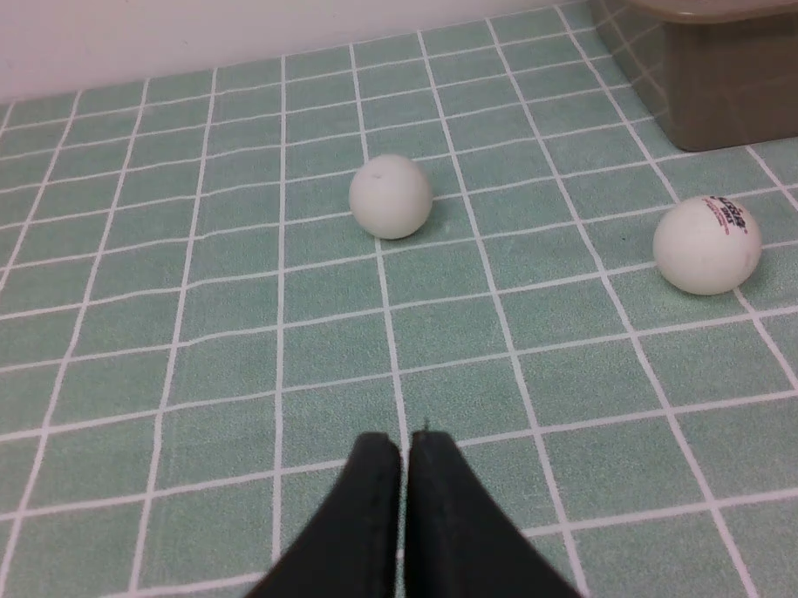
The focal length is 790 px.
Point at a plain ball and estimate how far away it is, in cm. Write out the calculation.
Location: (390, 196)
Opposite edges: (361, 226), (421, 167)
Span in the image = sqrt((421 - 361)**2 + (226 - 167)**2) = 84 px
True span ~ 4.0 cm
Depth = focal length * true span / span in the image = 790 * 4.0 / 84 = 37.6 cm
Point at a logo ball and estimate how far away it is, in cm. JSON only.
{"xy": [707, 244], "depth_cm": 30.8}
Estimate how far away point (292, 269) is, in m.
0.379
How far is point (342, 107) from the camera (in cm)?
49.3
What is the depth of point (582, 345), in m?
0.315
